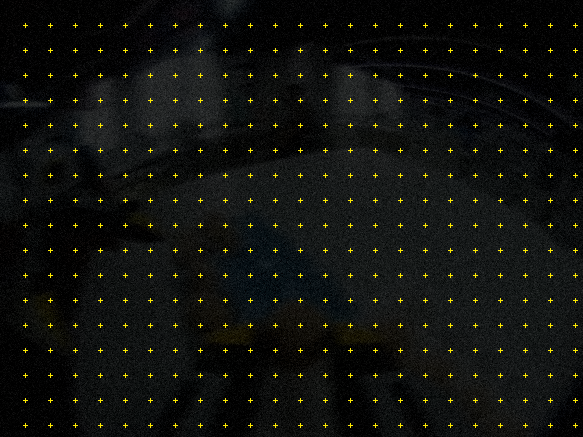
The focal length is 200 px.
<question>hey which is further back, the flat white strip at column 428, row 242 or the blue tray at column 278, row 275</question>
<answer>the flat white strip</answer>
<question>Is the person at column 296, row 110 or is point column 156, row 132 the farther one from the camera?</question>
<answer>point column 156, row 132</answer>
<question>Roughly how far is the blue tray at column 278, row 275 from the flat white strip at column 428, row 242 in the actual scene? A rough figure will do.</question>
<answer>266mm</answer>
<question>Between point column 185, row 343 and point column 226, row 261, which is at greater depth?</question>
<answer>point column 226, row 261</answer>
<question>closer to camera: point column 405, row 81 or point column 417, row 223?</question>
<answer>point column 417, row 223</answer>
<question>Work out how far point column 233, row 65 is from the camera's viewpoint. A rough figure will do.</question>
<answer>1431mm</answer>
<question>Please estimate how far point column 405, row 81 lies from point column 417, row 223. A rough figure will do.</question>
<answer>7647mm</answer>
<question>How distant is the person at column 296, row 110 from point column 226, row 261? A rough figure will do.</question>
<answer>2128mm</answer>
